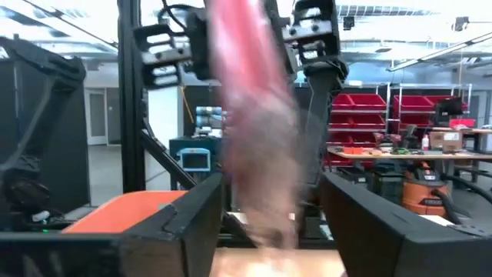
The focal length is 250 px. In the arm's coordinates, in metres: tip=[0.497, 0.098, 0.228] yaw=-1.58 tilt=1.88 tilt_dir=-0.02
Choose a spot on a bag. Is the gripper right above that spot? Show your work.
Bag: pixel (257, 115)
Going straight down, the gripper lands at: (271, 205)
Offset right in the picture ~ -0.005 m
Offset up in the picture ~ -0.007 m, ignoring height (the point only appears above the landing spot because of the viewpoint)
Picture right, in the arm's axes = (cos(yaw), sin(yaw)) = (cos(-1.58), sin(-1.58)) = (-0.009, -1.000)
Picture up, in the arm's axes = (-sin(yaw), cos(yaw)) = (1.000, -0.009)
Move = offset right * picture right + offset up * picture up = -0.005 * (-0.009, -1.000) + (-0.007) * (1.000, -0.009) = (-0.007, 0.005) m
New position = tip + move = (0.497, 0.098) + (-0.007, 0.005) = (0.490, 0.103) m
Length of the move = sqrt((-0.007)**2 + 0.005**2) = 0.009 m
Lined up (within 0.02 m)? 0.009 < 0.02, so yes
